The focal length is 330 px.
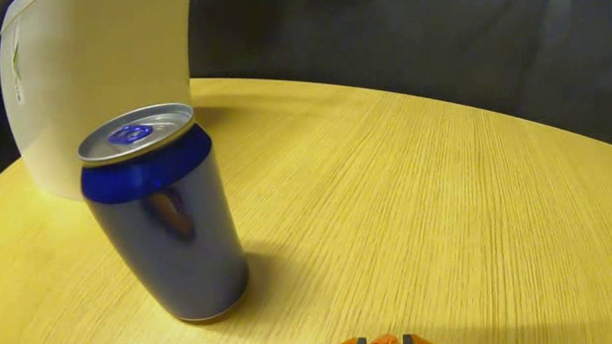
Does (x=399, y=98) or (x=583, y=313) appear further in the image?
(x=399, y=98)

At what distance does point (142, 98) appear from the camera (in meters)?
0.285

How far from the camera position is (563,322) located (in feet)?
0.395

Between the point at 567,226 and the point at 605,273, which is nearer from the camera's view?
the point at 605,273

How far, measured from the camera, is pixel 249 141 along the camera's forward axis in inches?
13.84

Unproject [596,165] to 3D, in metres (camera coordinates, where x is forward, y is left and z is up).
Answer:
(0.295, -0.358, 0.033)

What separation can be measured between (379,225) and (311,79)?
1.460 ft

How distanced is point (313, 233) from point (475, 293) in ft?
0.361

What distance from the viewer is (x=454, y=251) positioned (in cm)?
18.3

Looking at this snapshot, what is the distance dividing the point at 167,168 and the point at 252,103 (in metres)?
0.385

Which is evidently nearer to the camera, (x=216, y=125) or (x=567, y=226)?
(x=567, y=226)

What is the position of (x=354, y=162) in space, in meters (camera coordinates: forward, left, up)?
(0.294, -0.043, 0.011)

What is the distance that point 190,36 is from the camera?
2.047ft

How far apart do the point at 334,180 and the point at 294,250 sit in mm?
89

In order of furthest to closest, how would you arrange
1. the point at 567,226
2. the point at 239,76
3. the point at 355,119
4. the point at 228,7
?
the point at 239,76 → the point at 228,7 → the point at 355,119 → the point at 567,226

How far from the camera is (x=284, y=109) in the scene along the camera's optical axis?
1.440ft

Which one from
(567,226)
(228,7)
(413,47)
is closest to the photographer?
(567,226)

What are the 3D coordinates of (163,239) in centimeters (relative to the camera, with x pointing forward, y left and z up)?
(11.8, 5.7, -2.6)

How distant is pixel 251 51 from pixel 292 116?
28.1 centimetres

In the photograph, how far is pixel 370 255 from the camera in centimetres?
18.7

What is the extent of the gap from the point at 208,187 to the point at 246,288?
0.078 metres

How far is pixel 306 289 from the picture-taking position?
168mm

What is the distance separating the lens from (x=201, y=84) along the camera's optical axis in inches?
24.62
